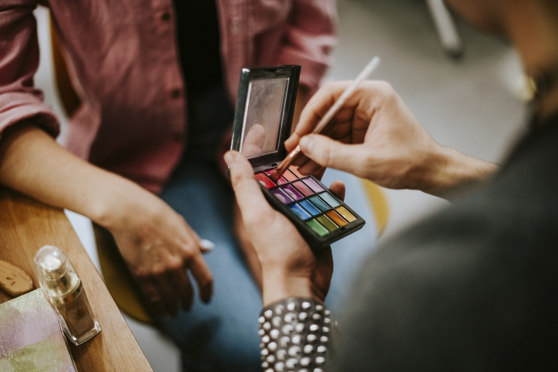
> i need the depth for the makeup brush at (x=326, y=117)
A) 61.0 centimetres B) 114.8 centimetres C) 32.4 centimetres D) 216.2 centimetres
C)
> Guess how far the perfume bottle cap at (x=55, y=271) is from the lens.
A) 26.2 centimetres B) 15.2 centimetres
A)
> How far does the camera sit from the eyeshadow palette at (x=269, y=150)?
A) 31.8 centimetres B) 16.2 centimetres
A)
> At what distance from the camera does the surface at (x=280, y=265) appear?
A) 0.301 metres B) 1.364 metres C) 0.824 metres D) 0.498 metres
A)
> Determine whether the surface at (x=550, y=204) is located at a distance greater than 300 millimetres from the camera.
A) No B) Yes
A)
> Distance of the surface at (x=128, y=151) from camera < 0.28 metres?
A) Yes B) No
B)
